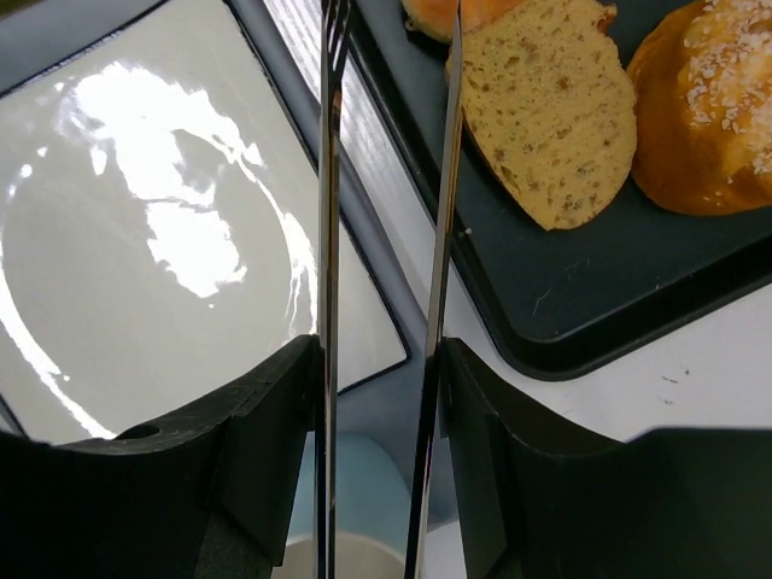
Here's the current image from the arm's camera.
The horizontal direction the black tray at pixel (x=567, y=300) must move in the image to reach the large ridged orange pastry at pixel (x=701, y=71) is right.
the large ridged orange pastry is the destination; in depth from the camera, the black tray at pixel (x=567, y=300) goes closer
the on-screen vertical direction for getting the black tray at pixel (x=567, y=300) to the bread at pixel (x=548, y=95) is up
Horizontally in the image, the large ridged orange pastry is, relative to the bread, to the right.
